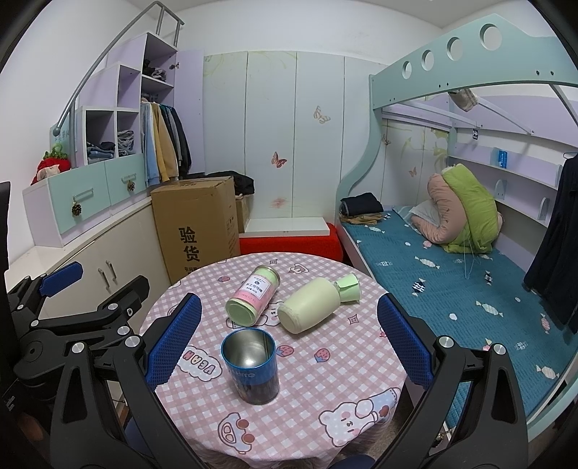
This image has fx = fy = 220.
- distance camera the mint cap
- 45.5 cm.
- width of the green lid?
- 6.6 cm.
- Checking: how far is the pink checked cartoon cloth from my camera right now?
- 30.3 cm.
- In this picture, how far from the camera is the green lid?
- 40.4 cm.
